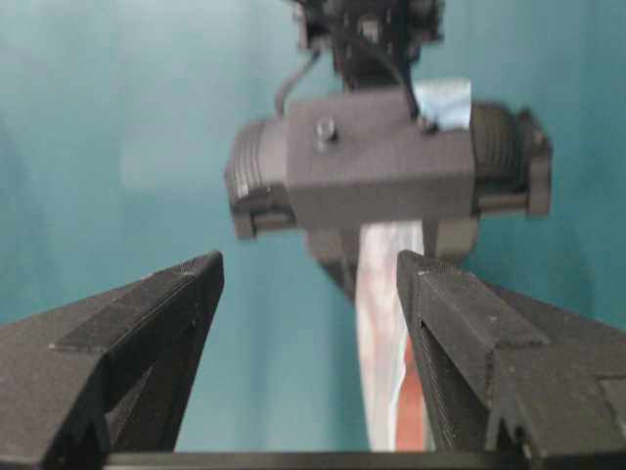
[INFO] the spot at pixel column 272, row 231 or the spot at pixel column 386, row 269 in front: The spot at pixel column 386, row 269
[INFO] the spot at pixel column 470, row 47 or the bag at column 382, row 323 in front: The bag at column 382, row 323
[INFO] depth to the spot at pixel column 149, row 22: 44.3 cm
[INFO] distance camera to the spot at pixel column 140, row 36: 44.5 cm
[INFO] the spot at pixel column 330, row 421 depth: 42.9 cm
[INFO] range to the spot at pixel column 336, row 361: 42.7 cm
